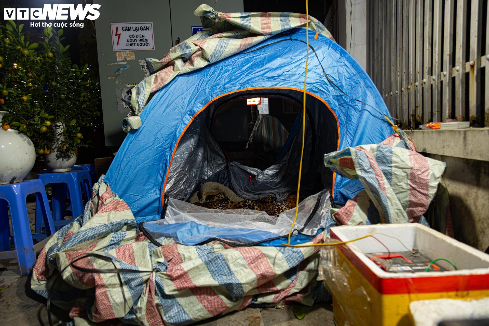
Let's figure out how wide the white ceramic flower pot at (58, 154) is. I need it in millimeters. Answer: 194 mm
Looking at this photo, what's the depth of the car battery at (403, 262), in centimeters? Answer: 111.8 cm
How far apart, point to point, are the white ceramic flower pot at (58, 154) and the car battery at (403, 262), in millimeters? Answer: 2097 mm
